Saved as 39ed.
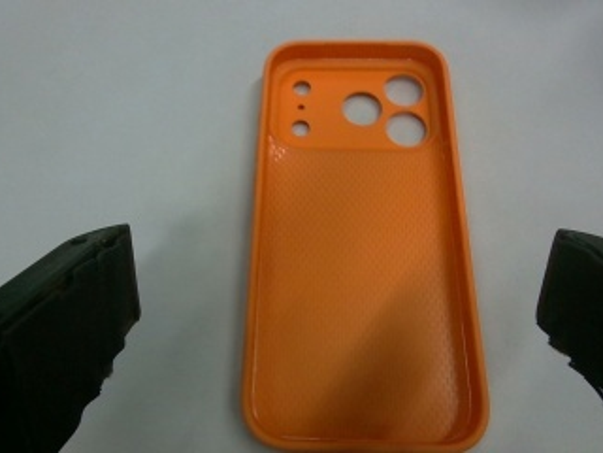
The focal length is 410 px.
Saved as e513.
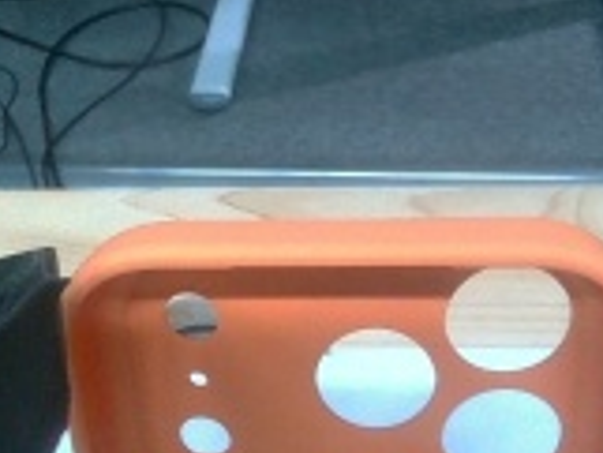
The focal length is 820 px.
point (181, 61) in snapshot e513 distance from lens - 1506 millimetres
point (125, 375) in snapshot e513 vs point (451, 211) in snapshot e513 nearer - Point (125, 375) in snapshot e513
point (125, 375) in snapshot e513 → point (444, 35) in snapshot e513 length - 1505 millimetres
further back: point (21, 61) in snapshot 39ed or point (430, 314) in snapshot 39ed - Point (21, 61) in snapshot 39ed
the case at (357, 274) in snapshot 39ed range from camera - 146 millimetres
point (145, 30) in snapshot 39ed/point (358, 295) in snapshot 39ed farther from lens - Point (145, 30) in snapshot 39ed
